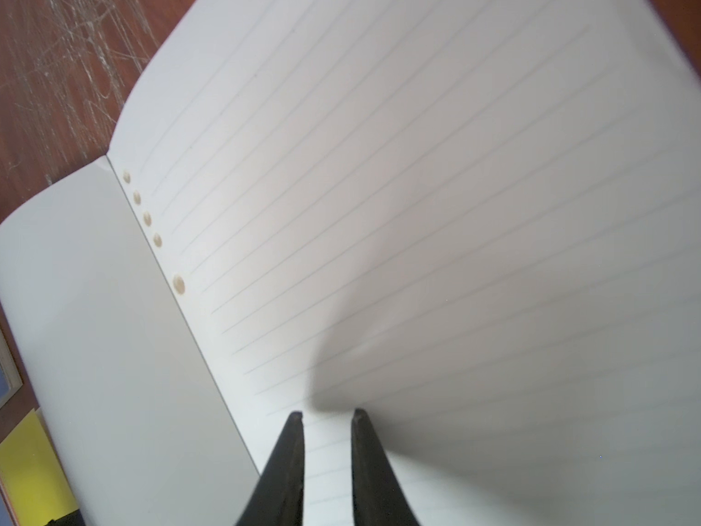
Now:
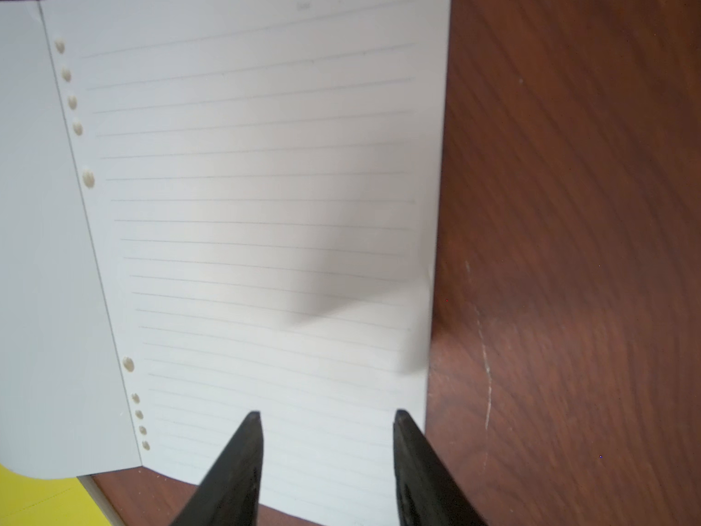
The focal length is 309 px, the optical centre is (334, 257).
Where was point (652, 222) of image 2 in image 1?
out of view
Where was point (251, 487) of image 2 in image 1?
on the gripper
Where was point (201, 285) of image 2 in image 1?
hidden
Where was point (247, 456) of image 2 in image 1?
on the gripper
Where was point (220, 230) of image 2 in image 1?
[324, 468]
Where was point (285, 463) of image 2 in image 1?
out of view
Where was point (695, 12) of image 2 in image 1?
out of view
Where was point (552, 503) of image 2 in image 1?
out of view
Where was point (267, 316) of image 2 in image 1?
out of view
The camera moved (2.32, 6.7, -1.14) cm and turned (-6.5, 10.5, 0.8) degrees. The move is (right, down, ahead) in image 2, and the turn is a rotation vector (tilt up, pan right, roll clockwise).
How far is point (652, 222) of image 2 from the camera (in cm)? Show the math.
Same point in image 1: out of view, so can't triangulate
Depth ≈ 8.7 cm
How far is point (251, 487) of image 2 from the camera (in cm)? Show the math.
Same point in image 1: it moves with the camera, so can't triangulate
Depth ≈ 8.2 cm
